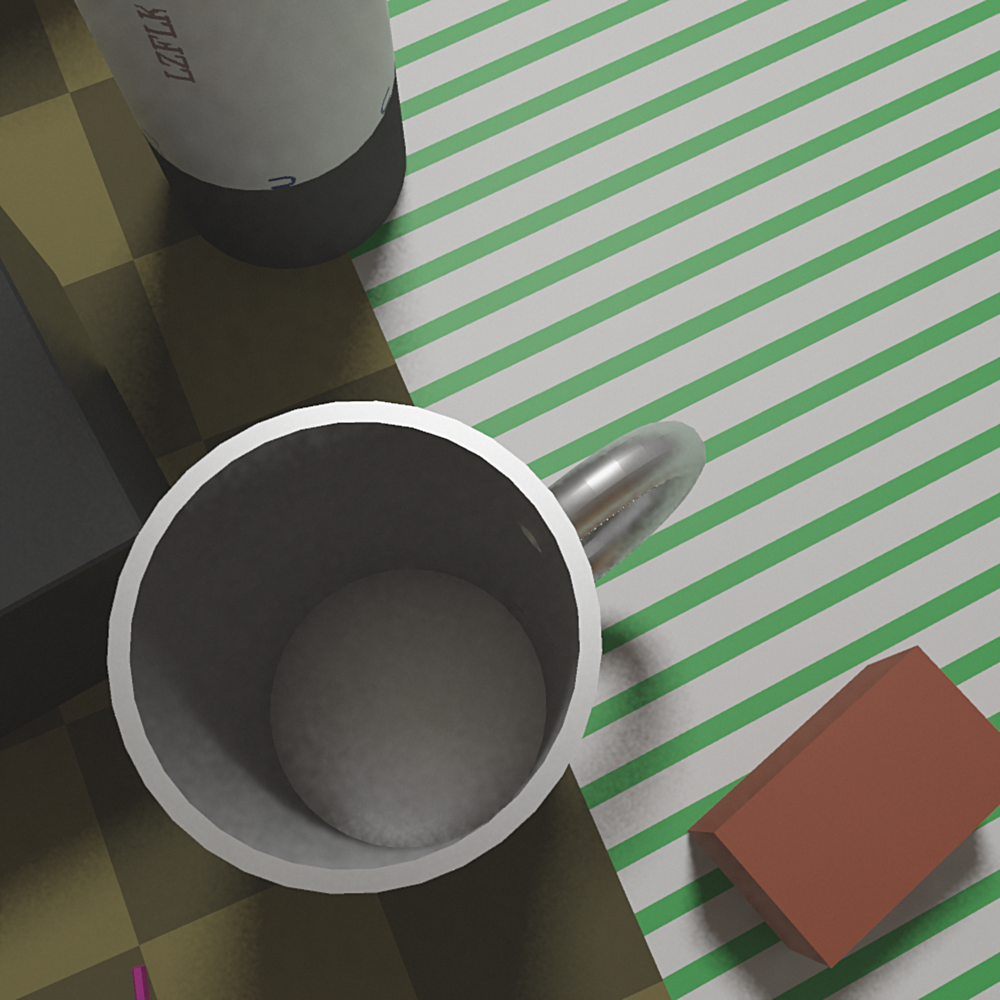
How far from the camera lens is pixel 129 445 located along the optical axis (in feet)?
0.842

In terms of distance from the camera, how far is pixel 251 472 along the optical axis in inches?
7.21

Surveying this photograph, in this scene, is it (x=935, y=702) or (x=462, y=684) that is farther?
(x=462, y=684)

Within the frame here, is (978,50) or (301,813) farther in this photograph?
(978,50)

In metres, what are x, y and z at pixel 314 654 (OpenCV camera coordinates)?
(-0.042, 0.035, 0.277)

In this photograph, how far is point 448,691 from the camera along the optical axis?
0.903 ft

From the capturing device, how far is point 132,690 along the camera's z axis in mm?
166

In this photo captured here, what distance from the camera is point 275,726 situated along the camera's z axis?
0.896ft

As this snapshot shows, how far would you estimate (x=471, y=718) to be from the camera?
27.4 cm

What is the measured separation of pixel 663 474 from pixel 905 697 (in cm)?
8.7

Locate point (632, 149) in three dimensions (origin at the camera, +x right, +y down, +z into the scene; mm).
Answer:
(34, -91, 315)

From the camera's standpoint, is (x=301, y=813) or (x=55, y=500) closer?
(x=55, y=500)

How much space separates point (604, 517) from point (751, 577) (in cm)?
10.6

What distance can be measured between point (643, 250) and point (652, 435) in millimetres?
124

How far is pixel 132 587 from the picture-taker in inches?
6.69

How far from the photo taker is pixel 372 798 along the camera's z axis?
0.269 m

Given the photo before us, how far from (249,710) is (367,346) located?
9.7cm
